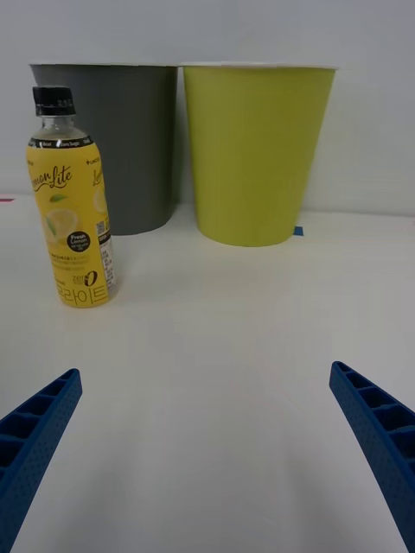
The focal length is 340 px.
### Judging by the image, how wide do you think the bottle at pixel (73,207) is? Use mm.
62 millimetres.

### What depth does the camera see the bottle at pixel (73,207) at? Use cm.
30.0 centimetres.

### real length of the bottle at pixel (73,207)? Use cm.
20.3 centimetres.

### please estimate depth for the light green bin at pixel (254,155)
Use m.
0.419 metres.

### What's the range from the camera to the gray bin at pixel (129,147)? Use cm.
45.0 centimetres.

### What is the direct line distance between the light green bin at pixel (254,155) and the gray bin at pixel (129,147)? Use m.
0.166 metres.

